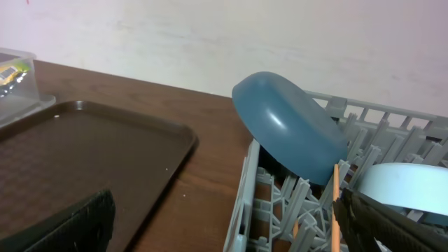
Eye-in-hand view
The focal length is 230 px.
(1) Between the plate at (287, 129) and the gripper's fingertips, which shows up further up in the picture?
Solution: The plate at (287, 129)
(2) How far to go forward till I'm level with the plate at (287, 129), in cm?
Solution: 16.9 cm
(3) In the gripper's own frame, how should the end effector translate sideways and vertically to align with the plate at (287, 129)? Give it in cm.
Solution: Right: 7.6 cm; down: 4.5 cm
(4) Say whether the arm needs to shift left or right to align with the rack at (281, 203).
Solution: Right
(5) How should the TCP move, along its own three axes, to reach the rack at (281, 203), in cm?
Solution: Right: 8.1 cm; down: 15.8 cm; forward: 16.9 cm
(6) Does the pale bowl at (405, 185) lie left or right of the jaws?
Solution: Right
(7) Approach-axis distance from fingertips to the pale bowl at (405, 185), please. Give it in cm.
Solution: 10.9 cm
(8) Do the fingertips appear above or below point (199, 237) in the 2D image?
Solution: Above
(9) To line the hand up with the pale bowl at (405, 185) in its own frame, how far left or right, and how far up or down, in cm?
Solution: Right: 18.3 cm; down: 7.8 cm
